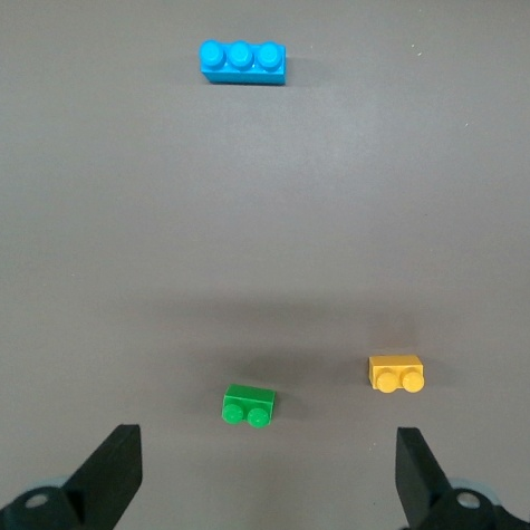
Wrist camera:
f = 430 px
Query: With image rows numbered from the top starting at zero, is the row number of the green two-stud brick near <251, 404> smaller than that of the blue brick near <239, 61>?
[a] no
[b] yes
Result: [a] no
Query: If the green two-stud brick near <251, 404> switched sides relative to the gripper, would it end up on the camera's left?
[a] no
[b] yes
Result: [a] no
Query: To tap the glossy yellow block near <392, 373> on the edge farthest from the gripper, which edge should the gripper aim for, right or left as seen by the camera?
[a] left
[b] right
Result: [b] right
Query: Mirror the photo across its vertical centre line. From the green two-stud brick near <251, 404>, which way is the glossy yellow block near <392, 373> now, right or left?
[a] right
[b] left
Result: [b] left
